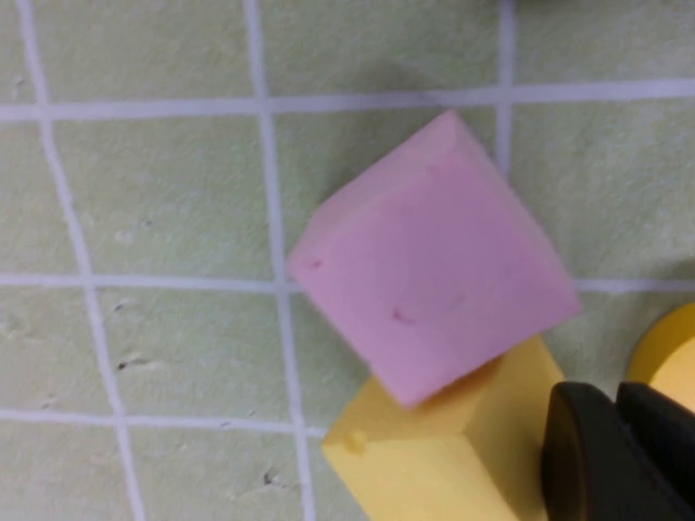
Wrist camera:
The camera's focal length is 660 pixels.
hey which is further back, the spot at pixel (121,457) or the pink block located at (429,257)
spot at pixel (121,457)
